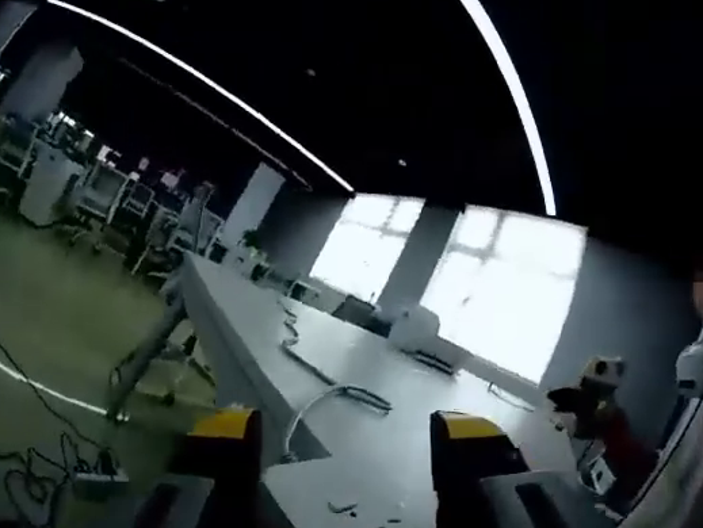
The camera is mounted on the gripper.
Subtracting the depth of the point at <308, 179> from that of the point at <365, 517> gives -18 ft.
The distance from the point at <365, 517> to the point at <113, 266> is 11 ft.
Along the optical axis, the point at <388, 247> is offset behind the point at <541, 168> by 7 ft.
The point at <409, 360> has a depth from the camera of 4 ft.
